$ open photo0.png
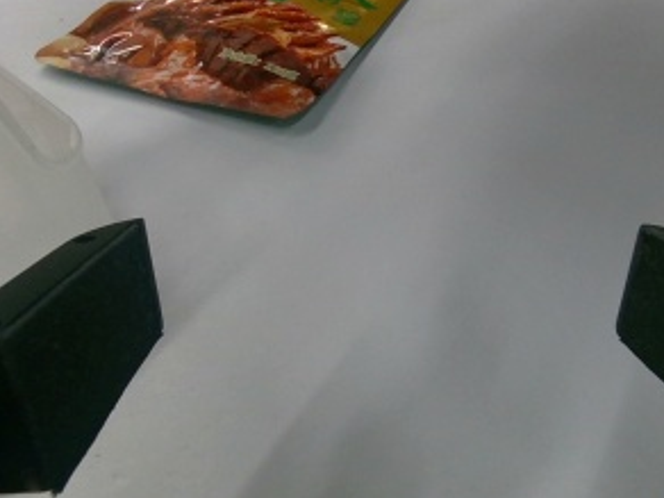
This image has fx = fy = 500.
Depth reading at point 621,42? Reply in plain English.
In this image, the depth of point 621,42 is roughly 26.3 cm.
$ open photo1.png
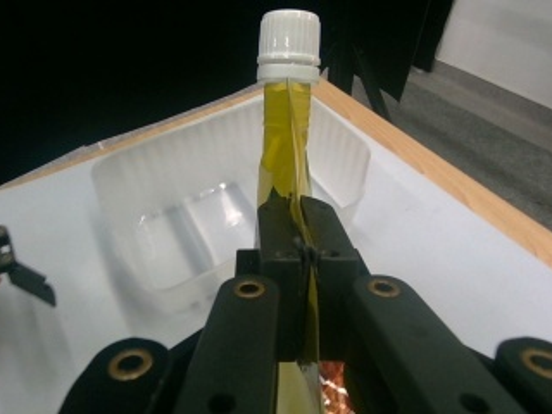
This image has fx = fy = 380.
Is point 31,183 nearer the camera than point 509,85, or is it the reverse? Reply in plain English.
Of point 31,183 and point 509,85, the one in front from the camera's view is point 31,183.
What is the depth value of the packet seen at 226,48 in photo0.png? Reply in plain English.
The packet seen at 226,48 in photo0.png is at a depth of 25.6 cm.
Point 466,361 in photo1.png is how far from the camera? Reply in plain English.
Measured from the camera, point 466,361 in photo1.png is 5.3 cm away.
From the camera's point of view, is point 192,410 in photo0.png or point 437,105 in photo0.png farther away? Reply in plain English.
Comparing point 437,105 in photo0.png with point 192,410 in photo0.png, the object at greater depth is point 437,105 in photo0.png.
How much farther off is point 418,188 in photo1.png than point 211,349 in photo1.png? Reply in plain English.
Measured from the camera, point 418,188 in photo1.png sits behind point 211,349 in photo1.png by 38.0 cm.
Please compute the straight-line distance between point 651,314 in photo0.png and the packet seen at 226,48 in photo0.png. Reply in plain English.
The Euclidean distance from point 651,314 in photo0.png to the packet seen at 226,48 in photo0.png measures 23.4 cm.
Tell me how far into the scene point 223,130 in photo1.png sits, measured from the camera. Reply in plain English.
The camera is separated from point 223,130 in photo1.png by 39.7 cm.
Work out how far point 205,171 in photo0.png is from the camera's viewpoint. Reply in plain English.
From the lens, point 205,171 in photo0.png is about 21.5 cm away.
